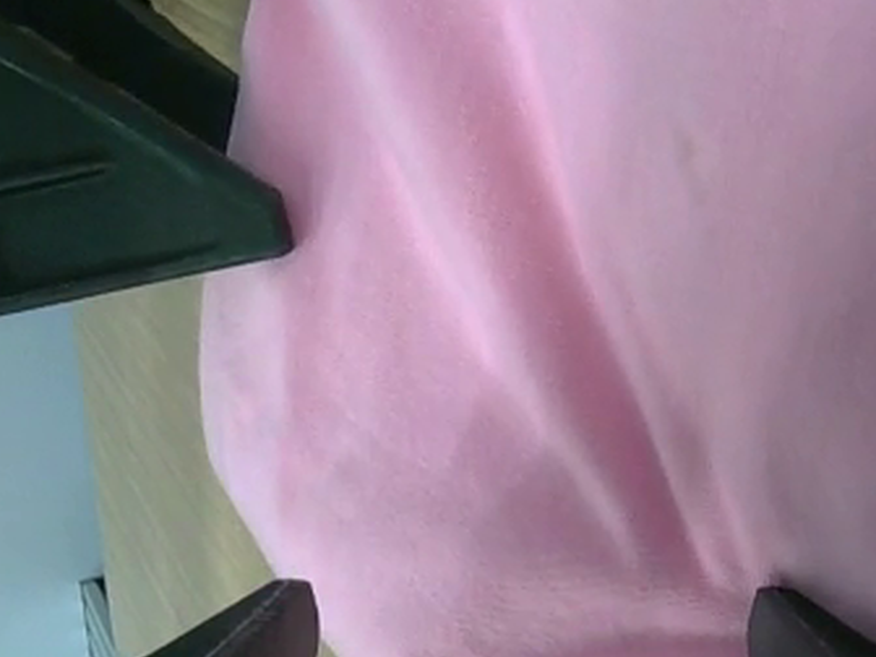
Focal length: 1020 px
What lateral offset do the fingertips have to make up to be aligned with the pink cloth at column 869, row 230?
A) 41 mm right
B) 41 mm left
A
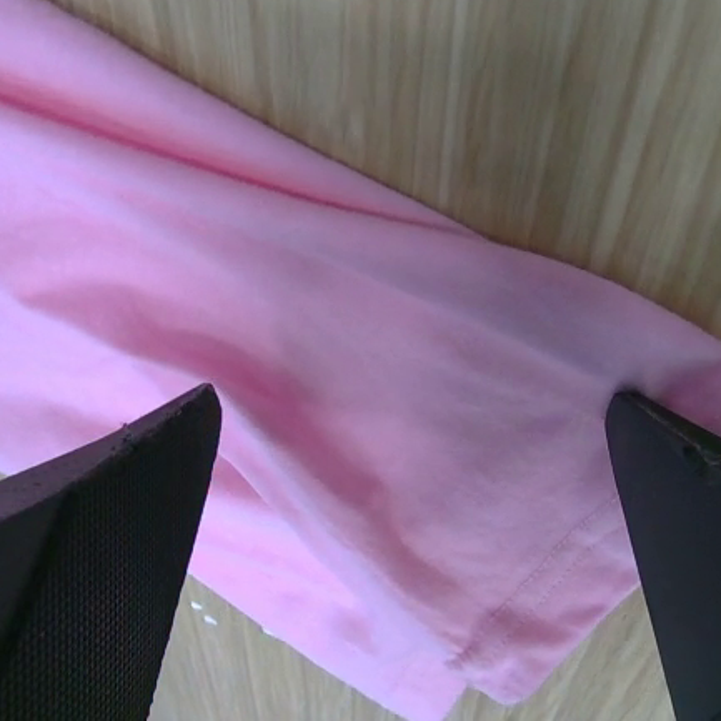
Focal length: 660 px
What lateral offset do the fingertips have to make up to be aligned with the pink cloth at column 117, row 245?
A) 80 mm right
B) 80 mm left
B
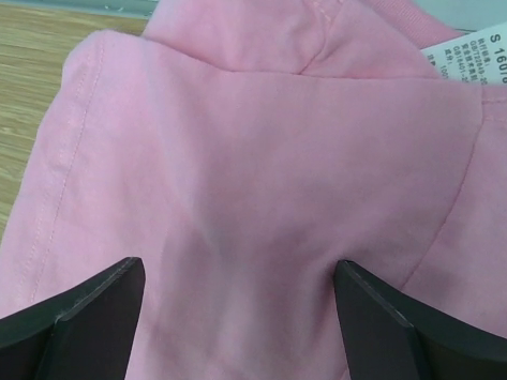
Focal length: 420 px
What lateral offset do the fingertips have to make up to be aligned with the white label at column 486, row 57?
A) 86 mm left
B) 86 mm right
B
